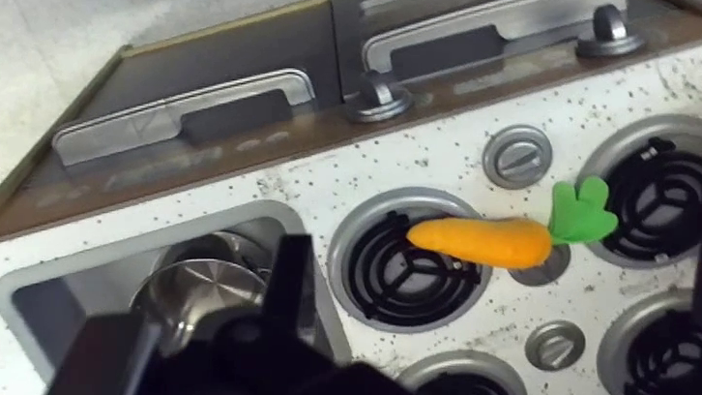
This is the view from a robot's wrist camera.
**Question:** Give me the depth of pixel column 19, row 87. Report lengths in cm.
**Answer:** It's about 113.5 cm away.

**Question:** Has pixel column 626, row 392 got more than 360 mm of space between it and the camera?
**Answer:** Yes

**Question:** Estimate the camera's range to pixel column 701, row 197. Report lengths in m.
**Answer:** 0.545 m or so.

